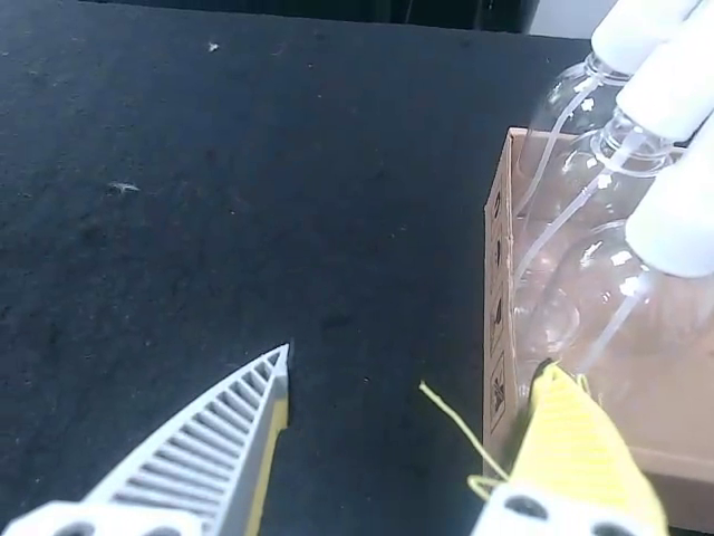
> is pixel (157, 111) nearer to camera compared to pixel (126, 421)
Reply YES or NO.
NO
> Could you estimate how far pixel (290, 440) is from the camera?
~19.6 centimetres
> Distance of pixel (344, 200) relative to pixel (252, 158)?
~6.1 centimetres
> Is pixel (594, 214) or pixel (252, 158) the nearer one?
Pixel (594, 214)
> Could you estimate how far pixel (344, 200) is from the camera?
~27.2 centimetres
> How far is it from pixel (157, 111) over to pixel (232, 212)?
~10.0 centimetres
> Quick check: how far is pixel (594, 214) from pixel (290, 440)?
~13.8 centimetres
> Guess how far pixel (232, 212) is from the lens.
~26.5 centimetres
